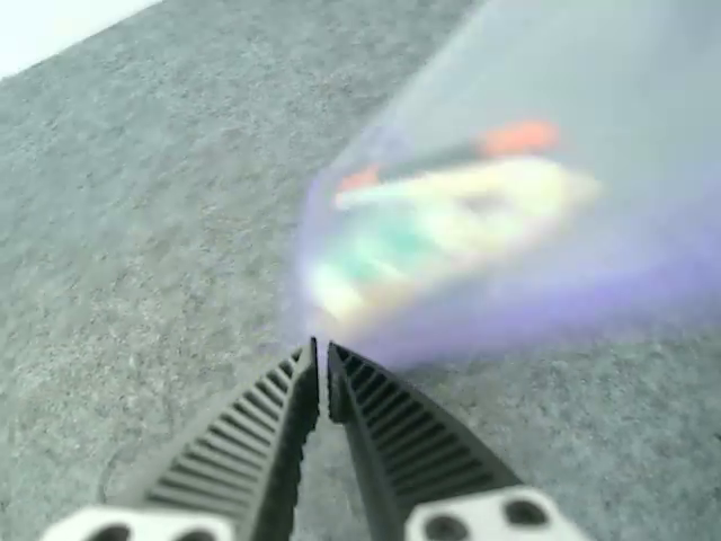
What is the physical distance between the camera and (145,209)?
320mm

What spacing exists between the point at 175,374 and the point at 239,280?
61 millimetres

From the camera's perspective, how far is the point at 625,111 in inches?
12.57

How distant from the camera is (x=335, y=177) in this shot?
12.30 inches

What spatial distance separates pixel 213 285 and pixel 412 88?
0.185 meters

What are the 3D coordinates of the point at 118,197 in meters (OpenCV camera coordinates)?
(-0.153, -0.047, 0.326)

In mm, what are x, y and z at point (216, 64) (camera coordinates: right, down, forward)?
(-104, -151, 375)

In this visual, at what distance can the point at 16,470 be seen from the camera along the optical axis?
25.1cm

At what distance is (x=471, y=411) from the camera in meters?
0.241

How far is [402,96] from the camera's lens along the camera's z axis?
13.42 inches

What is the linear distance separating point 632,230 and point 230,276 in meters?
0.214

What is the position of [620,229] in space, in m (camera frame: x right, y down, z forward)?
(0.131, -0.021, 0.257)

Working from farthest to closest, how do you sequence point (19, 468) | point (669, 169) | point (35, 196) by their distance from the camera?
point (35, 196), point (669, 169), point (19, 468)

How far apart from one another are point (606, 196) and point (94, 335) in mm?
286

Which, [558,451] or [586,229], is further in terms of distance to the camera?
[586,229]

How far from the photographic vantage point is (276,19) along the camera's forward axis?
392 mm

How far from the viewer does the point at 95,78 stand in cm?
38.2

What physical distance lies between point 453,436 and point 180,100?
0.338m

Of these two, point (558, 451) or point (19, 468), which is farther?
point (19, 468)

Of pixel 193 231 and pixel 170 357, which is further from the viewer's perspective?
pixel 193 231

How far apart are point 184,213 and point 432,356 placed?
0.177 m

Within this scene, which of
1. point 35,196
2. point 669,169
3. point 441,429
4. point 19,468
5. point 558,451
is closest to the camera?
point 441,429

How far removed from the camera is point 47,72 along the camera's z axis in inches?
15.35
